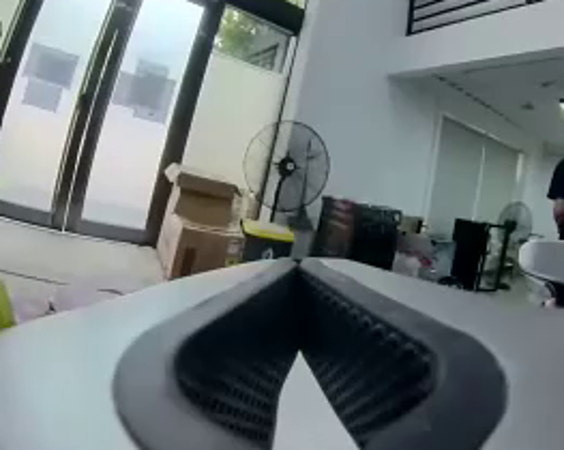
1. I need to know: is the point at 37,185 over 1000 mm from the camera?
yes
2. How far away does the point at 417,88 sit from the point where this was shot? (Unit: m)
About 3.65 m from the camera.
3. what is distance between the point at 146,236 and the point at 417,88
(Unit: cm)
That's roughly 351 cm.
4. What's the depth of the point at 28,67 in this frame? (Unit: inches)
That's 81 in.
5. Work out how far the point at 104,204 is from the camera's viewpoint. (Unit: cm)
Depth: 267 cm.
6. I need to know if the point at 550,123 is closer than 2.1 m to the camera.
no
